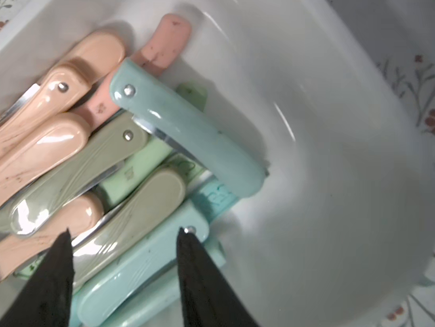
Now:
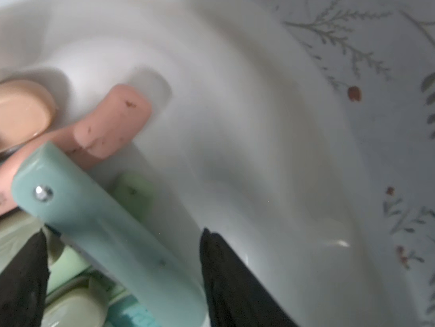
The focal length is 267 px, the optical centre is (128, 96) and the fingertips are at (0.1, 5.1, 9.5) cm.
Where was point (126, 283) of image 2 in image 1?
[196, 151]
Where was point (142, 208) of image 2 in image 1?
[198, 104]
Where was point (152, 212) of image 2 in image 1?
[208, 107]
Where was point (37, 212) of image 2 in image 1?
[127, 105]
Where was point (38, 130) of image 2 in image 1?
[118, 60]
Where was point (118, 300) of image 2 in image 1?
[194, 184]
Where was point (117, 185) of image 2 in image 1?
[178, 89]
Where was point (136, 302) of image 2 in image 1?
[209, 181]
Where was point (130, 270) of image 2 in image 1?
[197, 140]
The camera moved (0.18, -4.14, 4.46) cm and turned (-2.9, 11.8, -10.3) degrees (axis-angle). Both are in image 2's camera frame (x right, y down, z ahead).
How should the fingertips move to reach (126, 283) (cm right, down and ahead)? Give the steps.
In image 1: (196, 151)
Lens distortion: small
Without the rotation = (196, 151) rotated by (2.9, -11.8, 10.3) degrees = (130, 142)
Shift in y = 142 - 283 = -141 px
Pixels from centre = 142 - 96 = 46 px
Depth = (focal length × move down - pixels from centre × move ahead) / shift = (267 × (-4.14) - 46 × 4.46) / (-141) = (-1105.38 - 205.16) / (-141) = -1310.54 / (-141) = 9.3 cm
Right of the camera ≈ -0.1 cm
Down from the camera ≈ 6.1 cm
From the fingertips = (right, down, depth) - fingertips = (-0.1, 6.1, 9.3) - (0.1, 5.1, 9.5) = (-0.2, 1.0, -0.2) cm
Between the fingers? yes
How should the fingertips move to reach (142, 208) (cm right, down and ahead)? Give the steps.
In image 1: (198, 104)
Lens distortion: small
Without the rotation = (198, 104) rotated by (2.9, -11.8, 10.3) degrees = (140, 98)
Shift in y = 98 - 208 = -110 px
Pixels from centre = 98 - 96 = 2 px
Depth = (focal length × move down - pixels from centre × move ahead) / shift = (267 × (-4.14) - 2 × 4.46) / (-110) = (-1105.38 - 8.92) / (-110) = -1114.3 / (-110) = 10.1 cm
Right of the camera ≈ 0.5 cm
Down from the camera ≈ 4.0 cm
From the fingertips = (right, down, depth) - fingertips = (0.5, 4.0, 10.1) - (0.1, 5.1, 9.5) = (0.4, -1.1, 0.6) cm
Between the fingers? maybe
